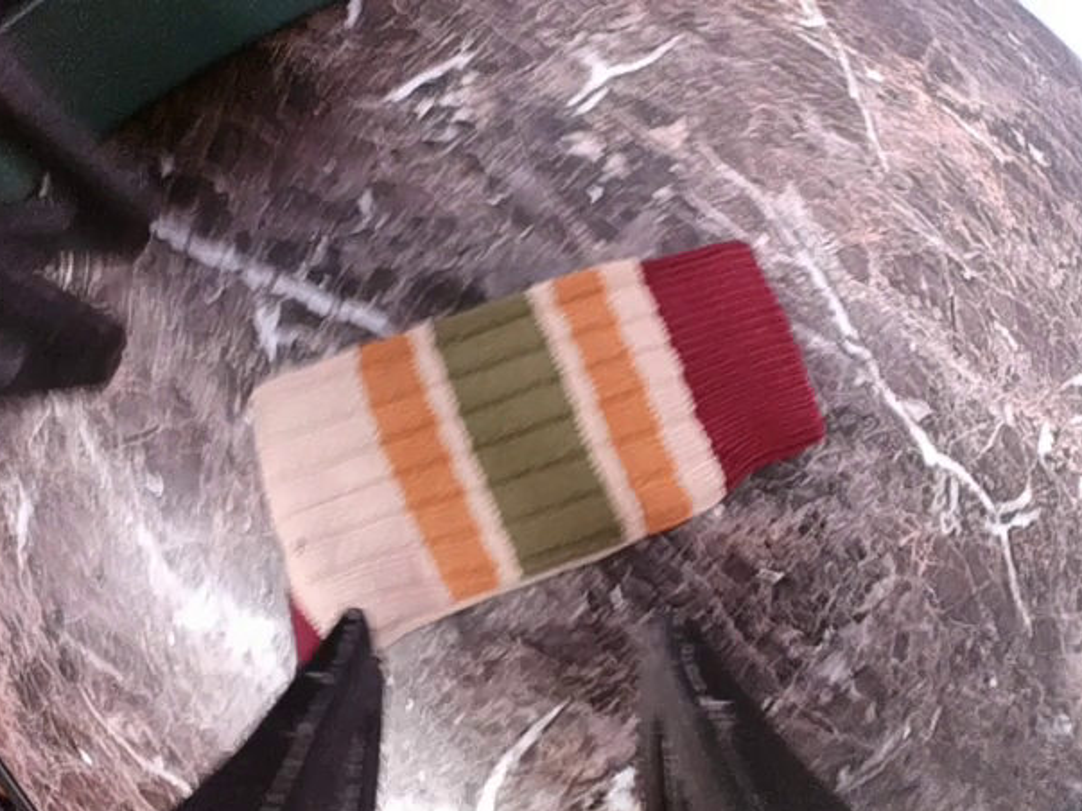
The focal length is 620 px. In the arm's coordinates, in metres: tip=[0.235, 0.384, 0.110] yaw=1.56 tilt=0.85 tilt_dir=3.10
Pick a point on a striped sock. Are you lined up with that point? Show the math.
Striped sock: pixel (471, 456)
Spot straight below the gripper: (500, 614)
Offset right in the picture ≈ -0.009 m
Offset up in the picture ≈ 0.044 m
Picture right, in the arm's axes = (cos(yaw), sin(yaw)) = (cos(1.56), sin(1.56)) = (0.011, 1.000)
Picture up, in the arm's axes = (-sin(yaw), cos(yaw)) = (-1.000, 0.011)
Move = offset right × picture right + offset up × picture up = -0.009 × (0.011, 1.000) + 0.044 × (-1.000, 0.011) = (-0.044, -0.009) m
Target = tip + move = (0.235, 0.384) + (-0.044, -0.009) = (0.191, 0.375) m
Distance to move = √((-0.044)² + (-0.009)²) = 0.045 m
Lined up (within 0.02 m)? 0.045 ≥ 0.02, so no
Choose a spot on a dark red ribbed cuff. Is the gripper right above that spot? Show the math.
Dark red ribbed cuff: pixel (725, 322)
Spot straight below the gripper: (500, 614)
Offset right in the picture ≈ 0.067 m
Offset up in the picture ≈ 0.085 m
Picture right, in the arm's axes = (cos(yaw), sin(yaw)) = (cos(1.56), sin(1.56)) = (0.011, 1.000)
Picture up, in the arm's axes = (-sin(yaw), cos(yaw)) = (-1.000, 0.011)
Move = offset right × picture right + offset up × picture up = 0.067 × (0.011, 1.000) + 0.085 × (-1.000, 0.011) = (-0.084, 0.068) m
Target = tip + move = (0.235, 0.384) + (-0.084, 0.068) = (0.151, 0.452) m
Distance to move = √((-0.084)² + 0.068²) = 0.108 m
Lined up (within 0.02 m)? 0.108 ≥ 0.02, so no
